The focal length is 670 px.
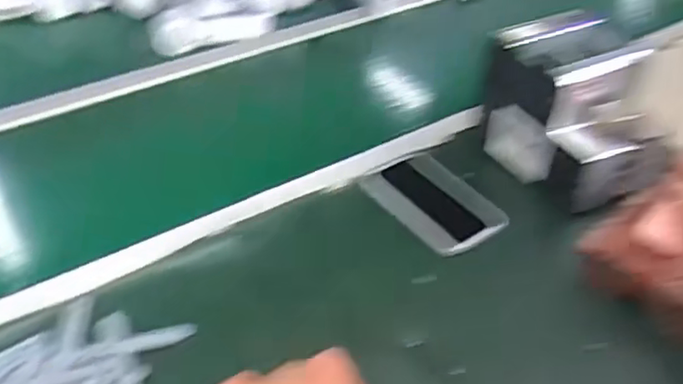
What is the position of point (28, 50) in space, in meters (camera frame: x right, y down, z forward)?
(-0.532, -0.241, 1.132)

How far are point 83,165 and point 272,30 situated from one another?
0.368m

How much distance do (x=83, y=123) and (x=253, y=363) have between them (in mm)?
608

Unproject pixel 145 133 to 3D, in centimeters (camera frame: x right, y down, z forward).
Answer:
(-32.0, -9.6, 108.6)

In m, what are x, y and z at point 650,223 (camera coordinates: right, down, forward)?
(0.282, 0.029, 0.607)

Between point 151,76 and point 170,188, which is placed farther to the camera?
point 170,188

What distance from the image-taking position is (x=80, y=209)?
1.055 metres

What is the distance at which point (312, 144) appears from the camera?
123.6cm

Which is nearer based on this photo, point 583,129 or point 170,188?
point 583,129

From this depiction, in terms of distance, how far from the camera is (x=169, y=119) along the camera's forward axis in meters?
1.104

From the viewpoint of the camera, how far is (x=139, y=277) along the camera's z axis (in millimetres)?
643

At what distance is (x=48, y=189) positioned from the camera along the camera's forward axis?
39.91 inches

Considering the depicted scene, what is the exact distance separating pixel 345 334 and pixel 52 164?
624 mm

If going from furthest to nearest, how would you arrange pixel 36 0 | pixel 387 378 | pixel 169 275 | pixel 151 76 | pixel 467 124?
pixel 36 0 > pixel 151 76 > pixel 467 124 > pixel 169 275 > pixel 387 378

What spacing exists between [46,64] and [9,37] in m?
0.073

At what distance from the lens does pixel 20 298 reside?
0.628m

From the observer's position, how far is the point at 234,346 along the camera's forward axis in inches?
22.44

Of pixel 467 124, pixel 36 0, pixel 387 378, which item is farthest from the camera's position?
pixel 36 0

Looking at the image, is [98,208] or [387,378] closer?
[387,378]

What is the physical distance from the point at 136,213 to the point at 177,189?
0.260ft

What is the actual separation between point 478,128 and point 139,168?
0.578 meters

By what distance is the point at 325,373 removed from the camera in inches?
19.17

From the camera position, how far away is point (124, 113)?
3.446 feet
